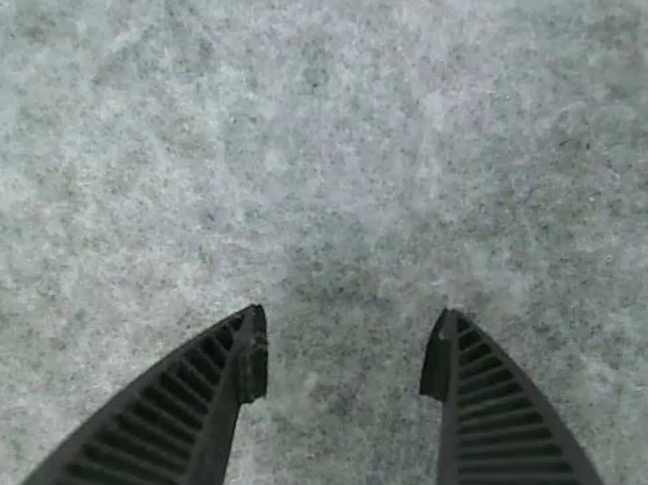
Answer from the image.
6 cm: is point (355, 471) farther than that from the camera? Yes or no?
Answer:
Yes.
7 cm: is point (249, 33) farther than that from the camera? Yes or no?
Answer:
Yes.
20 cm: is point (639, 3) farther than that from the camera? Yes or no?
Answer:
No.
9.3 cm: is point (463, 237) farther than that from the camera? Yes or no?
Answer:
Yes.
5 cm: is point (217, 399) farther than that from the camera? Yes or no?
Answer:
Yes.
8 cm: is point (330, 291) farther than that from the camera? Yes or no?
Answer:
Yes.
how far away is point (355, 471) from point (463, 237)
Answer:
5.8 cm.
Please determine how far apart point (594, 408) and point (217, 399) are.
Answer:
8.8 cm.
